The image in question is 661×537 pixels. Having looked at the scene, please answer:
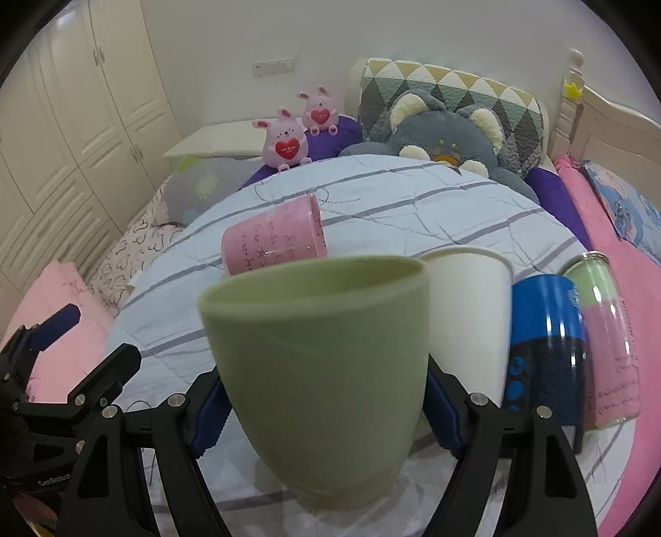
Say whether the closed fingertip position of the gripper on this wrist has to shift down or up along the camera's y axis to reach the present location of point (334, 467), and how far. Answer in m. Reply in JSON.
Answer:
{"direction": "down", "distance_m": 0.027}

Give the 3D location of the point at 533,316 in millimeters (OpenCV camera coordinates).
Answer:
(117, 18, 107)

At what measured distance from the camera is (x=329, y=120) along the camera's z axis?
2.168ft

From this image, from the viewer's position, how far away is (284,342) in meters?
0.057

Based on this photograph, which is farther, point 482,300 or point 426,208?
point 426,208

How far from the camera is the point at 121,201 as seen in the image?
1203mm

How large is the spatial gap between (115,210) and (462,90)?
6.286 ft

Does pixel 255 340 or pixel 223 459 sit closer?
pixel 255 340

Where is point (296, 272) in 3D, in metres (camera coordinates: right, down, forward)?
(-0.013, -0.005, 0.111)

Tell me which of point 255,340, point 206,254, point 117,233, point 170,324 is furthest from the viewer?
point 117,233

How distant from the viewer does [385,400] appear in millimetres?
67

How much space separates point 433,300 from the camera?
12.2 centimetres

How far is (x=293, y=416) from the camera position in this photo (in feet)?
0.210

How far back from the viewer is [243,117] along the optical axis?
1.188 meters

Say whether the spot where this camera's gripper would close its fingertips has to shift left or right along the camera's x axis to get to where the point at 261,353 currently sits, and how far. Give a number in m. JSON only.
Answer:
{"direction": "left", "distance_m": 0.017}

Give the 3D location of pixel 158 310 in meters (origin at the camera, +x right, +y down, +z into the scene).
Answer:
(-0.153, 0.025, 0.196)

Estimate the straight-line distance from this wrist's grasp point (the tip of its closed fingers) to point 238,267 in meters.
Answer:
0.083

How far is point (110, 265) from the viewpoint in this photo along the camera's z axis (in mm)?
902

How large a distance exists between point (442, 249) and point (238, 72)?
1441 mm

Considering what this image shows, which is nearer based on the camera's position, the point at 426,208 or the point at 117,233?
the point at 426,208

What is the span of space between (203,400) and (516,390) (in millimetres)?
141

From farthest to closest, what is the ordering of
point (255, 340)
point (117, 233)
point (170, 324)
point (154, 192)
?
point (154, 192)
point (117, 233)
point (170, 324)
point (255, 340)

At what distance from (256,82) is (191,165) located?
558 mm

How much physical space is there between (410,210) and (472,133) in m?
0.580

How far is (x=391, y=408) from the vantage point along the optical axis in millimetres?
69

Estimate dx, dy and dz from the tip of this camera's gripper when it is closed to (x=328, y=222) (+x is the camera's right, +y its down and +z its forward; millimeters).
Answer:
(1, -94, 107)

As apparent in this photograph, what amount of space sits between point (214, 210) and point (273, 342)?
26.7 cm
